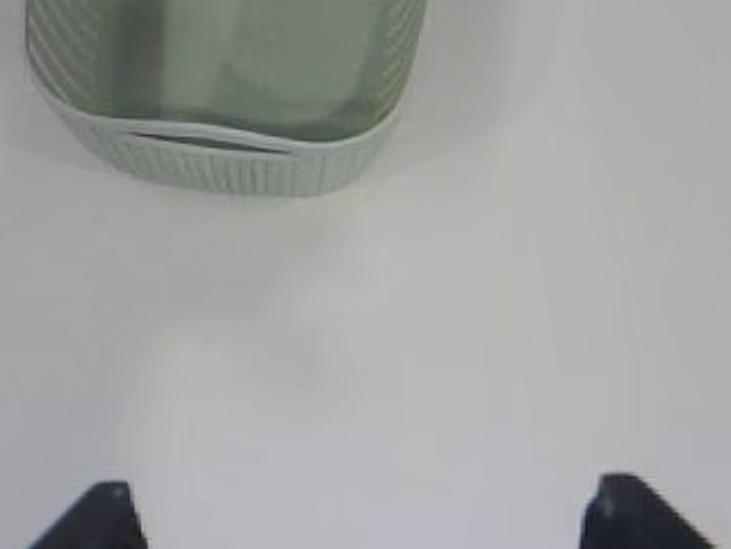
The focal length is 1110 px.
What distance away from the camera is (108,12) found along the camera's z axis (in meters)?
0.513

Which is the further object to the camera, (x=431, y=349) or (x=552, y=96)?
(x=552, y=96)

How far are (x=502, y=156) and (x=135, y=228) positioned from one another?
170mm

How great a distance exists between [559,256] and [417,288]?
2.61 inches

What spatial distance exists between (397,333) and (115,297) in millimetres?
124

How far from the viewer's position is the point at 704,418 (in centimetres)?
48.6

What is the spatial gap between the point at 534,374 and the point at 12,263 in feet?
0.761

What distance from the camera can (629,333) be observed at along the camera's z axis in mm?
495

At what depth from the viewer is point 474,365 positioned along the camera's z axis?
487mm

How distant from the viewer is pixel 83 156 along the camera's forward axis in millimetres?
504

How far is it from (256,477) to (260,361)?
0.050 metres

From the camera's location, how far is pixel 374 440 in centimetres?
47.4

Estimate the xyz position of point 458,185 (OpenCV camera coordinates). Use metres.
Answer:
(0.043, -0.041, 0.511)

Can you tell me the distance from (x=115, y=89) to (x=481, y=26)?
0.175 metres

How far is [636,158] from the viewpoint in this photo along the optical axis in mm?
520

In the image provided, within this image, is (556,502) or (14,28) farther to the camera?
(14,28)

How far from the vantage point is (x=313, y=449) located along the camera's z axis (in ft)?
1.546

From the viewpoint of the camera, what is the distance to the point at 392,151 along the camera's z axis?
514 mm

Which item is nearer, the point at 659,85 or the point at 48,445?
the point at 48,445

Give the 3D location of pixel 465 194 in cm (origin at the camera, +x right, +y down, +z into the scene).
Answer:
(4.6, -3.6, 51.0)

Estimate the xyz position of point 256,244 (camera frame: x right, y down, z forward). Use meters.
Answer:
(-0.049, -0.013, 0.497)
